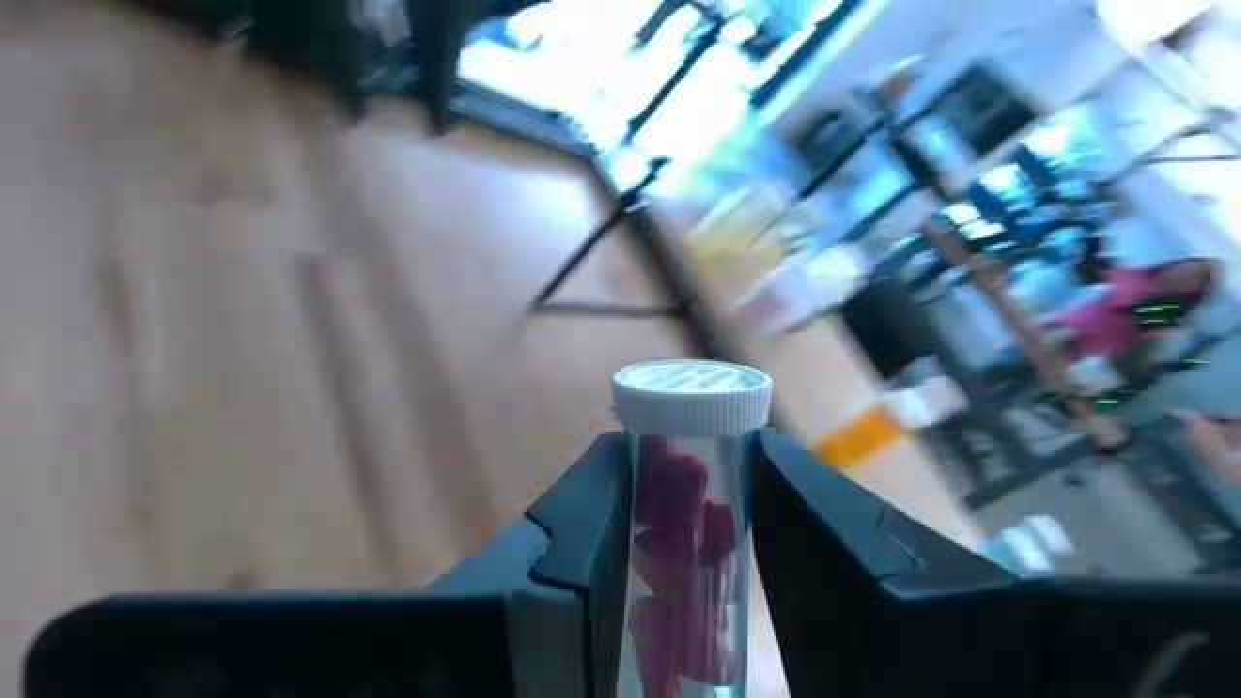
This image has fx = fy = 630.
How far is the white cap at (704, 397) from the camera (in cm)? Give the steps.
Actual span ≈ 2.5 cm
Edges: (613, 397), (770, 397)
Span in pixels = 770 − 613 = 157 px
Distance from the camera = focal length × actual span / span in pixels = 630 × 2.5 / 157 = 10.0 cm
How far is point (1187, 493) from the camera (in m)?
3.438
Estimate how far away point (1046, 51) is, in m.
4.197
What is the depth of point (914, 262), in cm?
329.2
